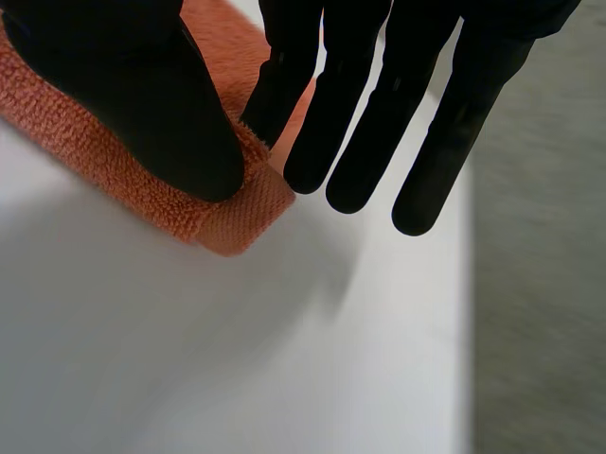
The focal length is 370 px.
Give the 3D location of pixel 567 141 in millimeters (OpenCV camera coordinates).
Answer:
(401, -124, 553)

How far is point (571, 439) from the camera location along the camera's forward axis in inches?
31.74

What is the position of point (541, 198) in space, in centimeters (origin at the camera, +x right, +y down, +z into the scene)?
(39.5, -4.2, 60.5)

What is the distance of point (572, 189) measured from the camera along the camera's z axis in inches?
22.90

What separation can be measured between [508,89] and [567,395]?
645 mm

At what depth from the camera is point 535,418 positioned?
2.674 feet

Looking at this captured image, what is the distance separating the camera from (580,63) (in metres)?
0.505

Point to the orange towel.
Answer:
[227,222]

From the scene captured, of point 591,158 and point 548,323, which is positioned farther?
point 548,323

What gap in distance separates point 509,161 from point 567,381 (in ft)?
1.616

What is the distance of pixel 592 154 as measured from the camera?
55.0 cm

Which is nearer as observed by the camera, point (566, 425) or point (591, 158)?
point (591, 158)

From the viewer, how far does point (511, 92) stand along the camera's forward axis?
0.551m

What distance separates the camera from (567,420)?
79.1cm

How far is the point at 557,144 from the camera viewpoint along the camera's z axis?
0.560 m

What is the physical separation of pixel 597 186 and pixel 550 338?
319mm

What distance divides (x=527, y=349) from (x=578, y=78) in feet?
1.711
